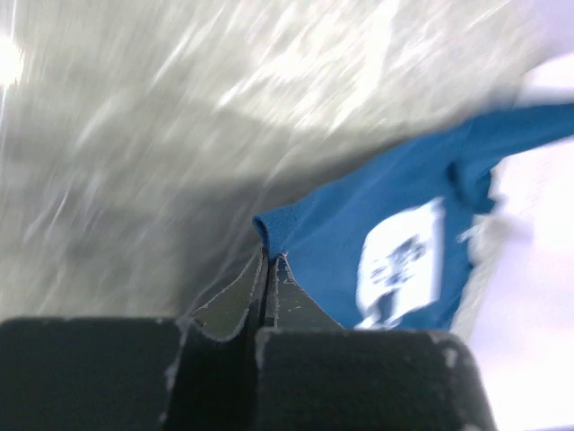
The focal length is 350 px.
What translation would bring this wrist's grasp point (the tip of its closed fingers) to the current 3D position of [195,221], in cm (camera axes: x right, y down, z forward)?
(-6.5, -1.5, 12.8)

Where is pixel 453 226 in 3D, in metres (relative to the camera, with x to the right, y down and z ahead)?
(0.277, 0.015, 0.577)

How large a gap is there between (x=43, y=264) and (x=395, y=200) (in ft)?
1.230

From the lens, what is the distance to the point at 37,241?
0.691 ft

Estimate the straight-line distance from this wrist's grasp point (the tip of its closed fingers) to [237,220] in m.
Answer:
0.159

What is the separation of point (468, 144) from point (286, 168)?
11.75 inches

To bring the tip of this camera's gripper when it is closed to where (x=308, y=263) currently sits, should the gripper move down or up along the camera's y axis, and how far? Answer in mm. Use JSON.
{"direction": "down", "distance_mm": 29}

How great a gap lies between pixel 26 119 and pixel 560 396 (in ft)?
3.236

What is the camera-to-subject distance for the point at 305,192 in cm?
34.9

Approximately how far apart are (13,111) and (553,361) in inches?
38.28

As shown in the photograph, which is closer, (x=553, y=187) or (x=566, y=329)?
(x=553, y=187)

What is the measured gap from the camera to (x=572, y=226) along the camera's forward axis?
0.671 metres

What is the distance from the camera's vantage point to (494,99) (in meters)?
0.587

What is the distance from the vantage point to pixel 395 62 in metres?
0.393

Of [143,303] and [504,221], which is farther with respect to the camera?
[504,221]

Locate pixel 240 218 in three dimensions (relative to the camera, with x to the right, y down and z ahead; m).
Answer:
(-0.039, 0.001, 0.305)

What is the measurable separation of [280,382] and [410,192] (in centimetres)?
46.5

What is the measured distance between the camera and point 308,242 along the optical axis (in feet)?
1.137

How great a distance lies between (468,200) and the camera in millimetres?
557

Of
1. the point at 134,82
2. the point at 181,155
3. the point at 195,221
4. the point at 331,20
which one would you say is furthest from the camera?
the point at 331,20

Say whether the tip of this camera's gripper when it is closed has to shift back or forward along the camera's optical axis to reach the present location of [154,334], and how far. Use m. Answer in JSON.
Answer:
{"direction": "back", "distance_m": 0.117}

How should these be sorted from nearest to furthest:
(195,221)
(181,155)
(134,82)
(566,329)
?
(134,82), (181,155), (195,221), (566,329)

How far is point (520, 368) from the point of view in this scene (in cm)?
77.6

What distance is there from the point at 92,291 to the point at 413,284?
17.75 inches

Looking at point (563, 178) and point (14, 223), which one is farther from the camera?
point (563, 178)

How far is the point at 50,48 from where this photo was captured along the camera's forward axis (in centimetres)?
19.3

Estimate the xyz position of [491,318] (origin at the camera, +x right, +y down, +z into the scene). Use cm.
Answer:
(49.0, 23.9, 82.7)
